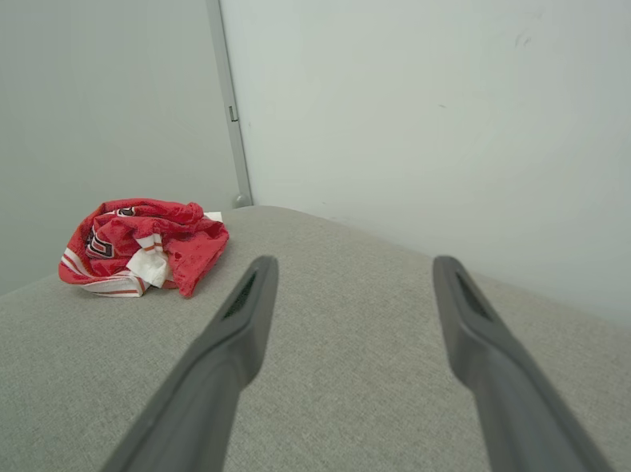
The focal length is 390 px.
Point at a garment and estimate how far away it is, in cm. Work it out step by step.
Position in the image: (147, 242)
Opposite edges: (66, 247), (224, 247)
Apparent size = 224 - 66 = 158 px
Real size ~ 17.9 cm
Distance = focal length * real size / apparent size = 390 * 17.9 / 158 = 44.2 cm
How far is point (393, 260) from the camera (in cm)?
49.8
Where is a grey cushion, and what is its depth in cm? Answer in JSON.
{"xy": [357, 458], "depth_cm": 25.2}
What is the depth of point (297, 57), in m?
0.777
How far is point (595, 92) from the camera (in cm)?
46.7
